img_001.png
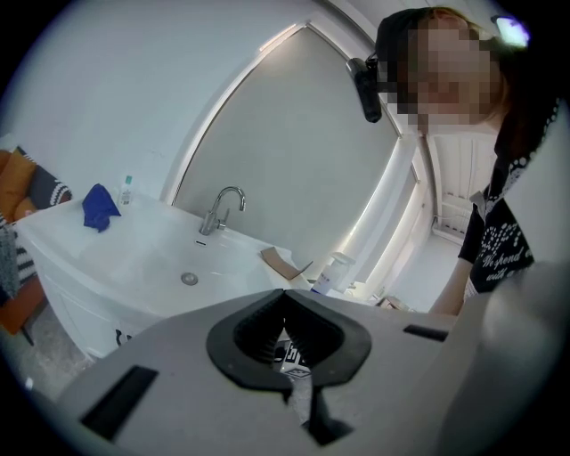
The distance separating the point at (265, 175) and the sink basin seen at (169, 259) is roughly 0.70 meters.
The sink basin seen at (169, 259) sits 0.44 meters from the camera.
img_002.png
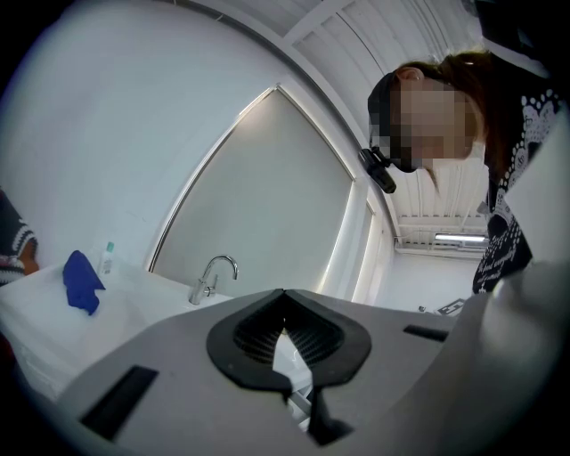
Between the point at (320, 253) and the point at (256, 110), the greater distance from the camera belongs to the point at (320, 253).
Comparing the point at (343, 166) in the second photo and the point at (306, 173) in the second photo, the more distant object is the point at (343, 166) in the second photo.
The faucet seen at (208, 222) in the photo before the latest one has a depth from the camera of 0.55 meters.
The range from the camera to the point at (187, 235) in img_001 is 0.51 meters.
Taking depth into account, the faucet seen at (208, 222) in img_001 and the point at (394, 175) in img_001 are 1.82 meters apart.
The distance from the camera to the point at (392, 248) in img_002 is 3.11 meters.
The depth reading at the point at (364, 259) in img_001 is 1.38 meters.
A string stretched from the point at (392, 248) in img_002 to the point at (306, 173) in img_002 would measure 3.58 meters.
